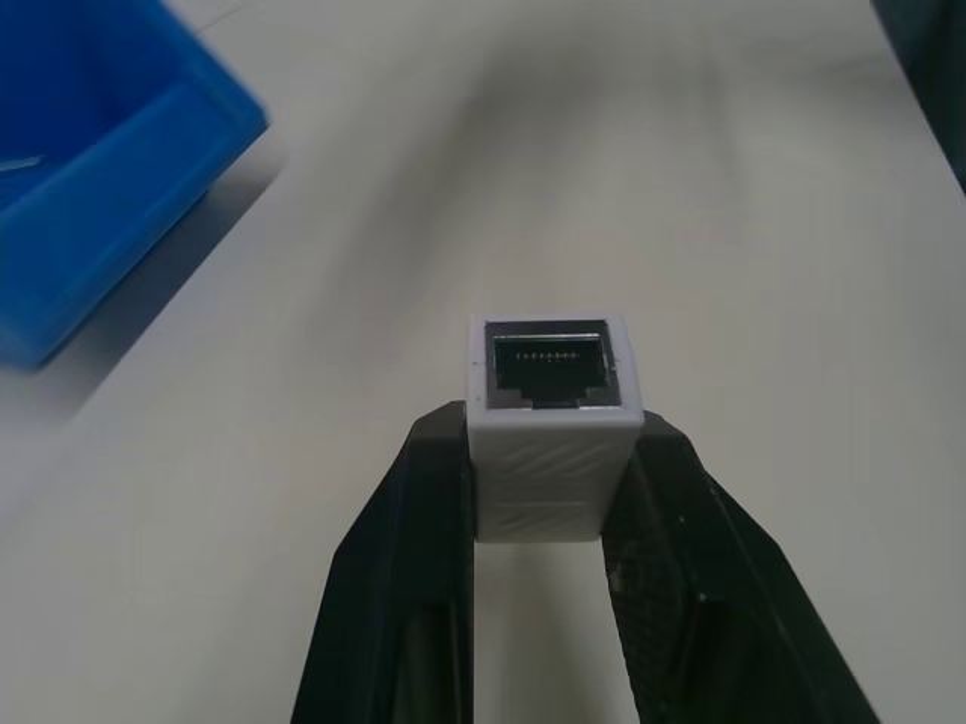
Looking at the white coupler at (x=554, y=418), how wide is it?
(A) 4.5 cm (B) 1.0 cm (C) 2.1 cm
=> C
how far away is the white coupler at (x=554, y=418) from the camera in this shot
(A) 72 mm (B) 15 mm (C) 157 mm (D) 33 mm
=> A
